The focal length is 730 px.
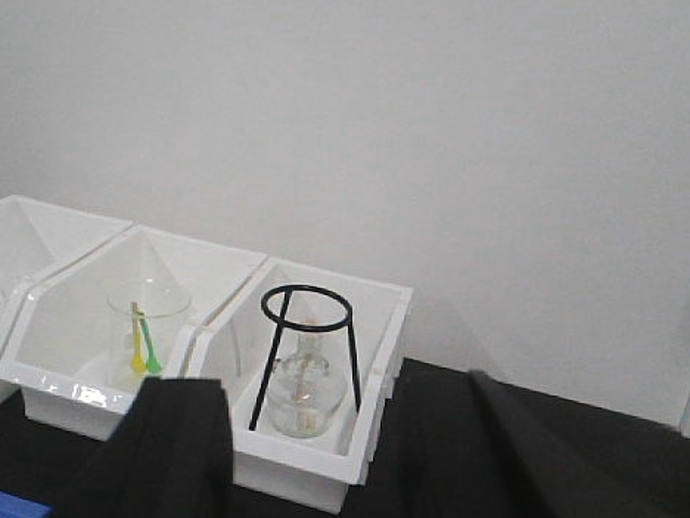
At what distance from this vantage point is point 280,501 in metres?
0.585

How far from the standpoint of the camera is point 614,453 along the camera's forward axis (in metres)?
0.708

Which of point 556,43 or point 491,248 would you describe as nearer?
point 556,43

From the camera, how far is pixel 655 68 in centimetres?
65.5

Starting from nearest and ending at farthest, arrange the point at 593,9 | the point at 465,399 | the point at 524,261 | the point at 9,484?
the point at 465,399, the point at 9,484, the point at 593,9, the point at 524,261

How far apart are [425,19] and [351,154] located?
150mm

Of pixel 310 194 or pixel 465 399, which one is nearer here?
pixel 465 399

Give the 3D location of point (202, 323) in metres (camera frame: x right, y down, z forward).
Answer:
(-0.117, 0.054, 0.601)

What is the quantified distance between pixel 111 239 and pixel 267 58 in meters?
0.244

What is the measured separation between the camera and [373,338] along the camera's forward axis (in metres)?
0.723

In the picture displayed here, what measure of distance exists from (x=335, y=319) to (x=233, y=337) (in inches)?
3.60

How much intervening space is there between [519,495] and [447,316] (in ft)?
2.325

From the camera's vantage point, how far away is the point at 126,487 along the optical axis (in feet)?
0.278

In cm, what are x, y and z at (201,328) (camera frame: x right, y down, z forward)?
(-11.7, 5.7, 59.4)

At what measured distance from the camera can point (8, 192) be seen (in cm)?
87.7

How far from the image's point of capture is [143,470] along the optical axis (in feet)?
0.291

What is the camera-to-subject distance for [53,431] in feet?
2.034

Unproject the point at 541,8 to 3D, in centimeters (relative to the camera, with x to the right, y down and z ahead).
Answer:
(17.6, -22.6, 66.0)

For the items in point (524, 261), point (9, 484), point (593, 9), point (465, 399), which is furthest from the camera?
point (524, 261)

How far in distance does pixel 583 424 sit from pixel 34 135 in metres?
0.678

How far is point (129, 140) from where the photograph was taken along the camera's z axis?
0.810m

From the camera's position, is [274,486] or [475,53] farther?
[475,53]

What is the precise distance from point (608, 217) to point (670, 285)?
0.289 ft
